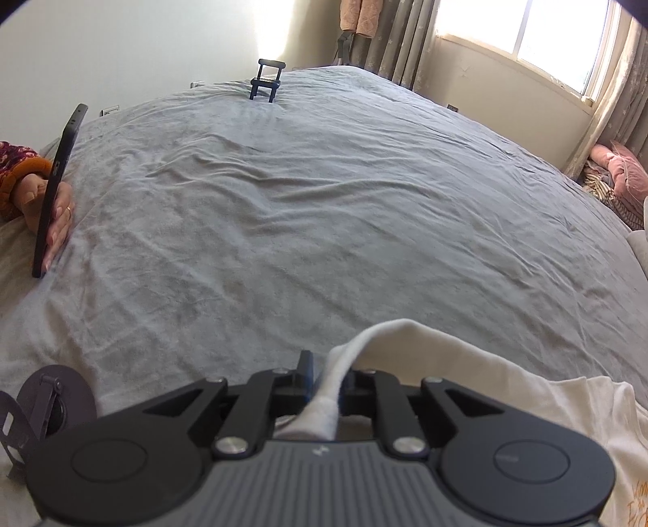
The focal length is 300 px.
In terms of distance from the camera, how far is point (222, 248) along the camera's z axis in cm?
28.4

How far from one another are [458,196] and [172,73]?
4.904 feet

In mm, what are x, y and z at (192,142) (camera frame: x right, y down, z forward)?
(-210, -236, 430)

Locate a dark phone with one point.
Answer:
[50,191]

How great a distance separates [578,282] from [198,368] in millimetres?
576

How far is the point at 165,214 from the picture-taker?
0.303 m

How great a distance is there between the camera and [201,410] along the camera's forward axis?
0.236 ft

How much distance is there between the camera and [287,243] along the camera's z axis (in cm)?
30.2

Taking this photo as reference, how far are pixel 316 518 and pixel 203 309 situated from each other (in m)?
0.217

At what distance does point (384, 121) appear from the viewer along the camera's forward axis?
0.690m

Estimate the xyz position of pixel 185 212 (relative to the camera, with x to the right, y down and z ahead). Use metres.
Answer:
(-0.151, -0.082, 0.310)

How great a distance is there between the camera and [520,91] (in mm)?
1498

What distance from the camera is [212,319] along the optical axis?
0.756 feet

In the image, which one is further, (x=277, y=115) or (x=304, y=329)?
(x=277, y=115)

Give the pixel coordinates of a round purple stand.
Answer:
(49,401)

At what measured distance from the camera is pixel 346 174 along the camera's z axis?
1.397ft

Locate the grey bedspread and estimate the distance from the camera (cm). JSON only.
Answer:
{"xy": [324, 211], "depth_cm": 35.0}

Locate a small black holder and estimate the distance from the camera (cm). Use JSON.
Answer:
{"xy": [267, 83], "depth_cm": 65.0}

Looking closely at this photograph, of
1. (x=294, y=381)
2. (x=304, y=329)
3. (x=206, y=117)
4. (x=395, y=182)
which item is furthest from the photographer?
(x=206, y=117)

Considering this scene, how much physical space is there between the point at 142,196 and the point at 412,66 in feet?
7.376

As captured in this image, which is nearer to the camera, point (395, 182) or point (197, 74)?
point (395, 182)
